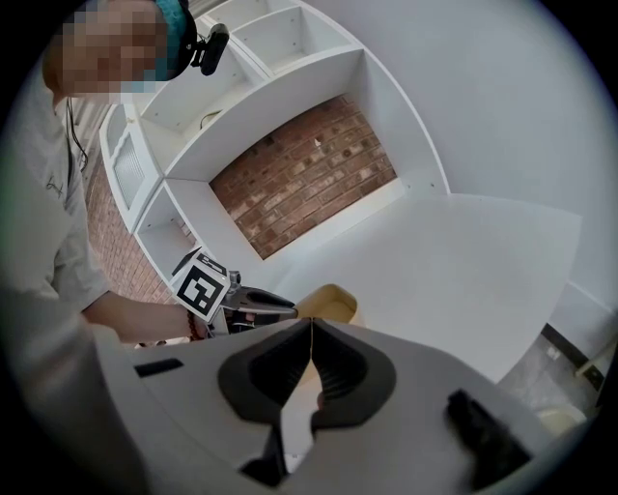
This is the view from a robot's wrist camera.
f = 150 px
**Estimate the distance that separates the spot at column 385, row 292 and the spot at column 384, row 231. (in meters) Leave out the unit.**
0.232

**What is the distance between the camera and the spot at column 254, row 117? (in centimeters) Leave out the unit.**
34.4

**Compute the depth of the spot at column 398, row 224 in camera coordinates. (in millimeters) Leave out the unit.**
390

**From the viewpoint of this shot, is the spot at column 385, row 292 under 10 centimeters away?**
nope

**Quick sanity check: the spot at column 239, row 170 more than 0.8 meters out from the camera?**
nope

